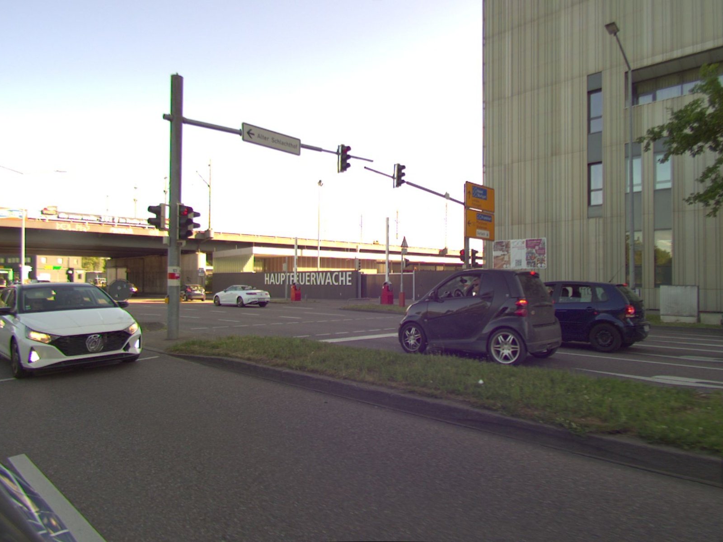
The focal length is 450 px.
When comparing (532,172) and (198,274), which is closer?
(532,172)

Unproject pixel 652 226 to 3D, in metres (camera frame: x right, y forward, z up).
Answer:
(14.69, 22.13, 2.15)

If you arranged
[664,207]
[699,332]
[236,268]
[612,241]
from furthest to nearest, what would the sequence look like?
[236,268] > [612,241] > [664,207] > [699,332]

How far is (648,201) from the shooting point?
22.2 metres

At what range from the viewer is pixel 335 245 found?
213 ft

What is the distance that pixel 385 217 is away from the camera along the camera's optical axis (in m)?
28.8

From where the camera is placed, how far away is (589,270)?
24175 millimetres

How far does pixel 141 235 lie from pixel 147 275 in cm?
1503

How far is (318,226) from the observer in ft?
166

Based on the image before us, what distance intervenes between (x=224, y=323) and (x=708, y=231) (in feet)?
71.8

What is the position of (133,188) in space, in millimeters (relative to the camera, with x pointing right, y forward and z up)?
(-32881, 66798, 11662)

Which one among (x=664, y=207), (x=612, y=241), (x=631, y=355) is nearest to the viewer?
(x=631, y=355)

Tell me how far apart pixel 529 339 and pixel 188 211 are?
8.11 m

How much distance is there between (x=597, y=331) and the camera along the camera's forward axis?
886 cm

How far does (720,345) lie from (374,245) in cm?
6177

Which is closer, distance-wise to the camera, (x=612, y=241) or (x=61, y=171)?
(x=612, y=241)

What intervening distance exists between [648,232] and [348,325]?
1701 cm

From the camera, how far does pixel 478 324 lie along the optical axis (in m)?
7.34

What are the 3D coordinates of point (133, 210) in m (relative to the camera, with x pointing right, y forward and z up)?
(-32.90, 66.80, 8.58)

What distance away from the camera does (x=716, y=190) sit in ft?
54.1

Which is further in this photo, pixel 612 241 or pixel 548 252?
pixel 548 252

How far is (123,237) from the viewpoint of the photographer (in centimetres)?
4965

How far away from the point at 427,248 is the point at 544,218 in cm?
5342
